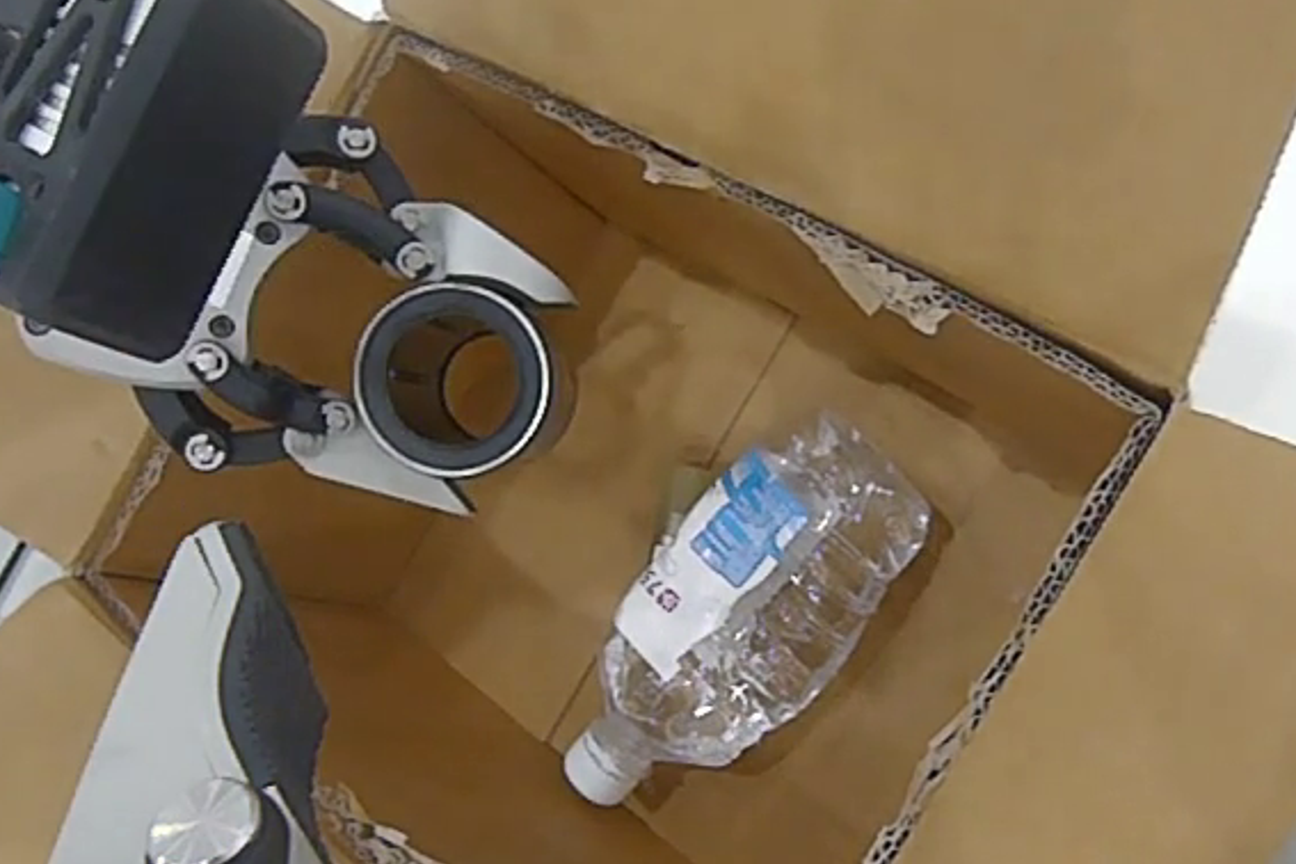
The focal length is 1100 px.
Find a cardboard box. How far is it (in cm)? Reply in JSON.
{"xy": [883, 74], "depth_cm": 28.0}
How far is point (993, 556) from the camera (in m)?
0.433
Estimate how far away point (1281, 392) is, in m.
0.414
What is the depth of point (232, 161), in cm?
18.8
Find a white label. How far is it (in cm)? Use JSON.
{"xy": [750, 520], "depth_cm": 42.0}
